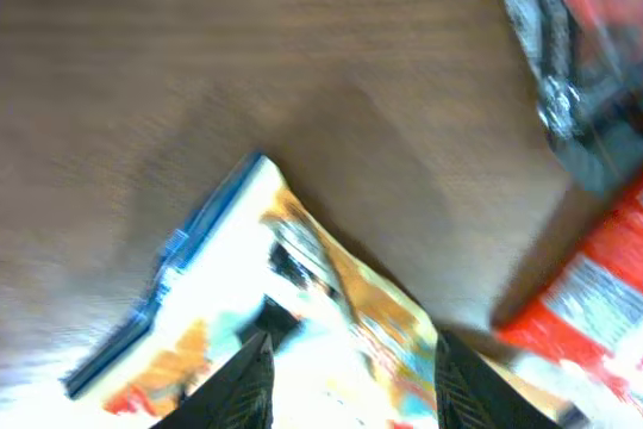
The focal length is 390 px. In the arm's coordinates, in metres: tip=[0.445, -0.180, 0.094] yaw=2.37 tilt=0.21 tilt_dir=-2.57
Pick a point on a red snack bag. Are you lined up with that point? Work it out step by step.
Red snack bag: at (632, 316)
Going straight down, the gripper lands at: (346, 233)
Error right in the image ≈ 0.135 m
Error up in the image ≈ -0.033 m
Image right, in the arm's axes = (cos(yaw), sin(yaw)) = (cos(2.37), sin(2.37)) = (-0.717, 0.697)
Image up, in the arm's axes = (-sin(yaw), cos(yaw)) = (-0.697, -0.717)
Move = error right × image right + error up × image up = 0.135 × (-0.717, 0.697) + (-0.033) × (-0.697, -0.717) = (-0.074, 0.118) m
Target = tip + move = (0.445, -0.180) + (-0.074, 0.118) = (0.371, -0.062) m
Distance to move = √((-0.074)² + 0.118²) = 0.139 m
Lined up (within 0.02 m)? 0.139 ≥ 0.02, so no
